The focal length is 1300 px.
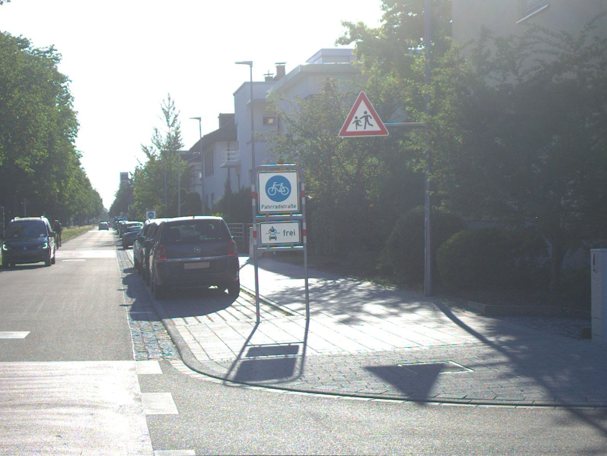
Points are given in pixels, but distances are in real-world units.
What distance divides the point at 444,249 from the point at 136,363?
11065mm

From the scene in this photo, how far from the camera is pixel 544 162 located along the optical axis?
20357mm

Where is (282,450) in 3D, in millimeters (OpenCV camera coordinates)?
(-140, 1456, 8580)

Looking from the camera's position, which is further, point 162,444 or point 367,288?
point 367,288

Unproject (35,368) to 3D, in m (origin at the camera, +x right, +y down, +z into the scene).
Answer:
(-2.89, 1.50, 13.97)

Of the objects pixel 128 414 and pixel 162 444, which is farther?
pixel 128 414

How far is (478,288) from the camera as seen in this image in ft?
71.6

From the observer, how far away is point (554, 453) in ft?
27.6

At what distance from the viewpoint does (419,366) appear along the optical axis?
1298 centimetres

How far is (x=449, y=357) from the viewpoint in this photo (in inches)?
536

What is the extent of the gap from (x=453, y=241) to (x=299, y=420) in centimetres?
1475

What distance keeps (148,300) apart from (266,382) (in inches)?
539

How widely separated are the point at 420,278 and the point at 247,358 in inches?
428

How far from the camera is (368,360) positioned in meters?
13.8

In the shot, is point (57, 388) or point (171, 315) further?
point (171, 315)

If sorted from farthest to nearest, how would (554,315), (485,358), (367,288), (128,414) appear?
1. (367,288)
2. (554,315)
3. (485,358)
4. (128,414)

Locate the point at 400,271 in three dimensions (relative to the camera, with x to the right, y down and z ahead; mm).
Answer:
(2085, 925, 28179)

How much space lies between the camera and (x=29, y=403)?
1090cm

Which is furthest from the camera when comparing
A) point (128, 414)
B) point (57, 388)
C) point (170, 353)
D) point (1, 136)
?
point (1, 136)

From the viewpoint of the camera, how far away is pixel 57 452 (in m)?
8.42

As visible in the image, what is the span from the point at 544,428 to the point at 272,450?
2.14m

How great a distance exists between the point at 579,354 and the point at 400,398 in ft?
9.85

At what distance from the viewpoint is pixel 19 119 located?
53.5 metres
